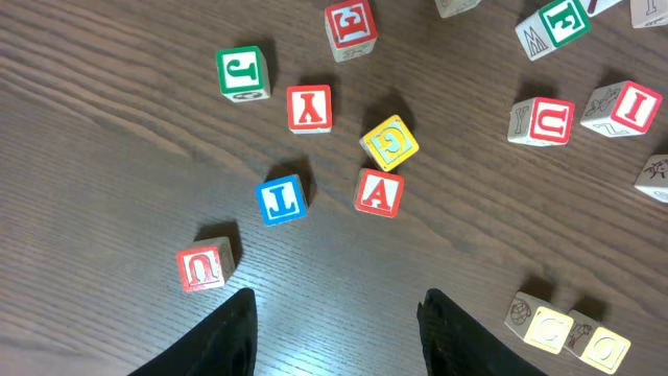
How far into the scene is the yellow cube near x=388, y=142, counting from the camera (cm)? A rough figure will do. Just the number.

24

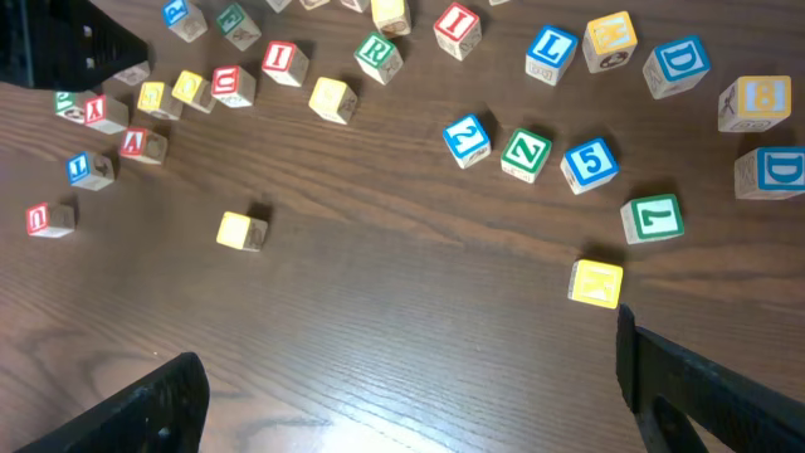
How far into the scene is the blue-faced cube near x=466, y=134, counting from the camera (cm)? A rough figure will do. Just the number.

34

